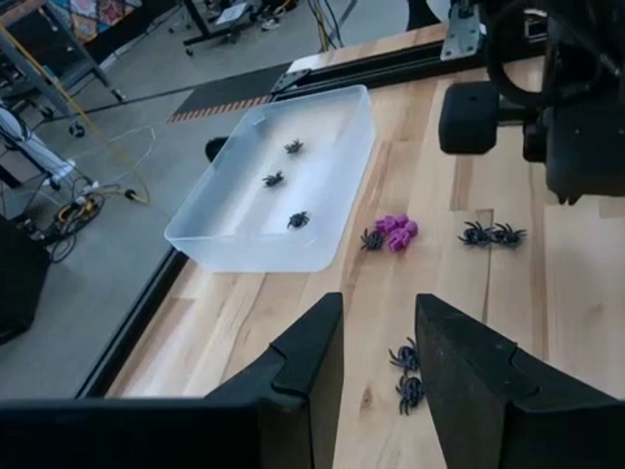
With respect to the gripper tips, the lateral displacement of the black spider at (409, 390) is 3.9 centimetres to the right.
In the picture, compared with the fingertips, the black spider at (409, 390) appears lower.
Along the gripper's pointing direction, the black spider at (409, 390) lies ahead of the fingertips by 15.7 centimetres.
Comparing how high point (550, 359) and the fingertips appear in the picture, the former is lower.
